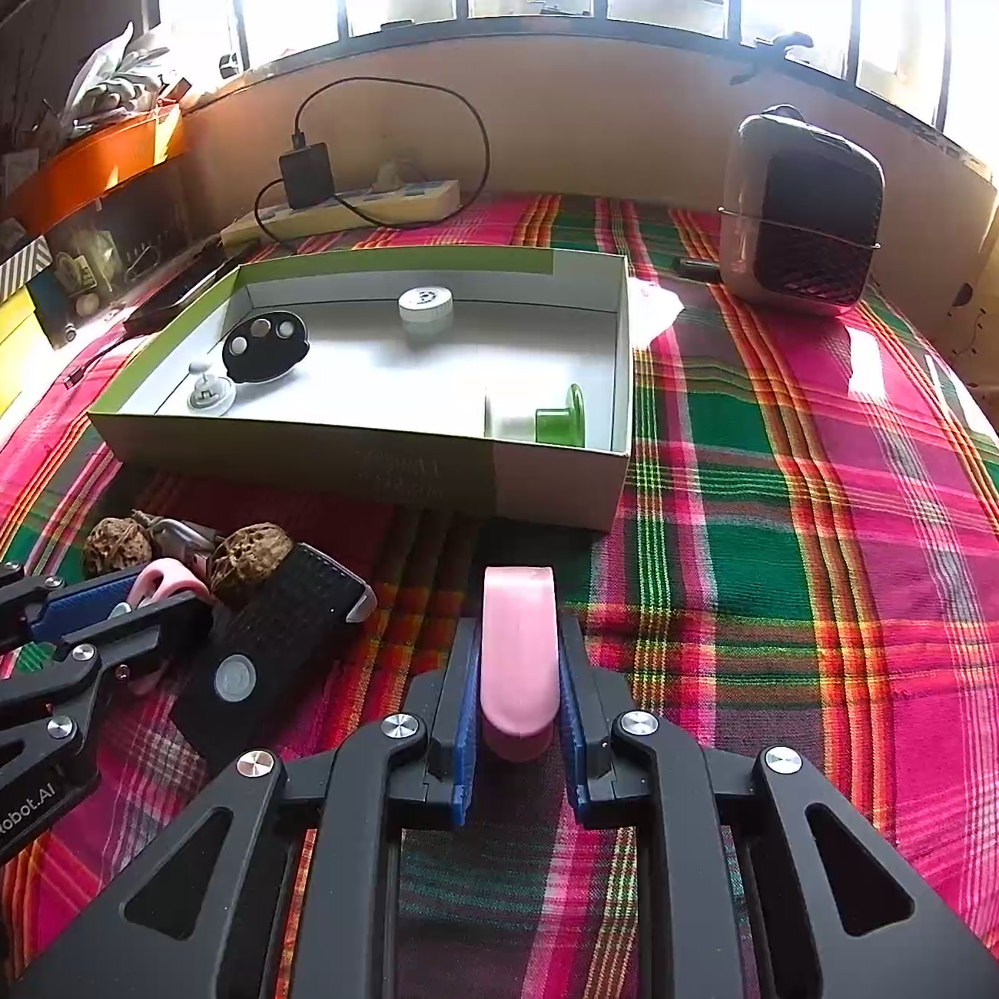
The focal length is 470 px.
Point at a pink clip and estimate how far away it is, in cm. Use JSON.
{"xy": [521, 698], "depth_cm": 9.7}
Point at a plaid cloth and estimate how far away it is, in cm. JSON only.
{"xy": [828, 567], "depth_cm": 14.0}
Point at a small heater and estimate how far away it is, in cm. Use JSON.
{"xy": [803, 192], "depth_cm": 18.8}
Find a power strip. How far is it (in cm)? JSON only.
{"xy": [419, 203], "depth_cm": 34.9}
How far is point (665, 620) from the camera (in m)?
0.130
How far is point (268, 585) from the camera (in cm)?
11.7
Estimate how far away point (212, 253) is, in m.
0.362
